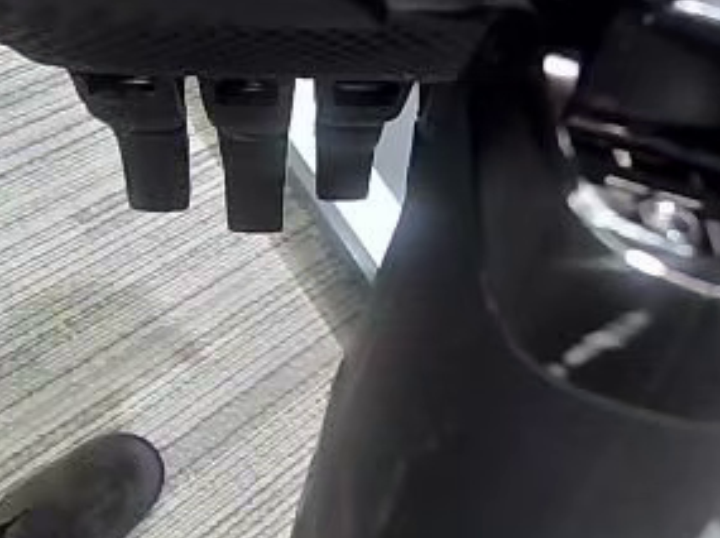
**37 cm: is the spot at (11, 221) farther than that from the camera?
a) Yes b) No**
a)

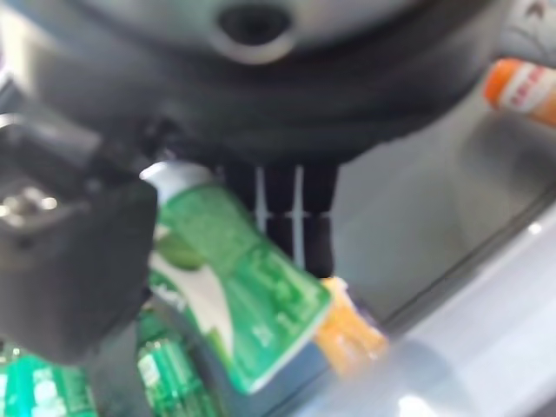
**13 cm: is the spot at (393, 112) farther than that from the camera?
a) No b) Yes**
a)

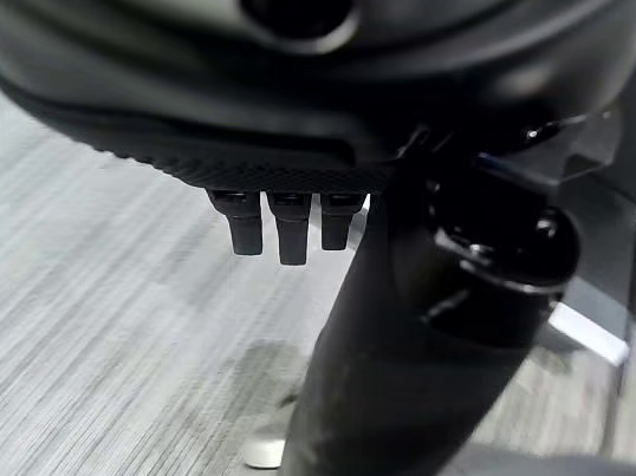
**3 cm: is the spot at (49, 51) farther than that from the camera?
a) Yes b) No**
a)

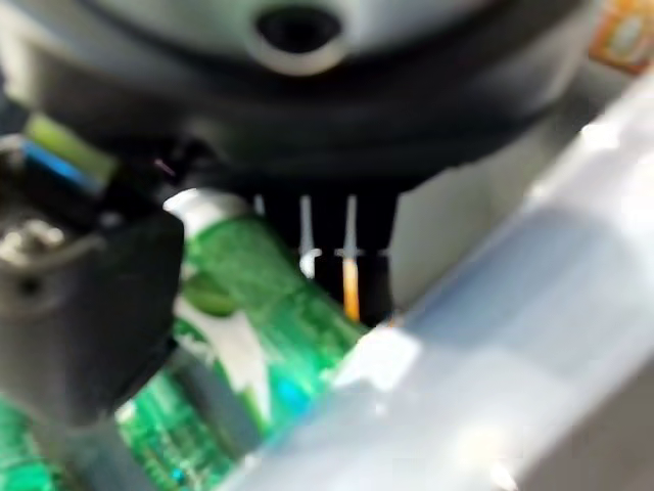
**3.1 cm: is the spot at (156, 188) farther than that from the camera?
a) No b) Yes**
b)

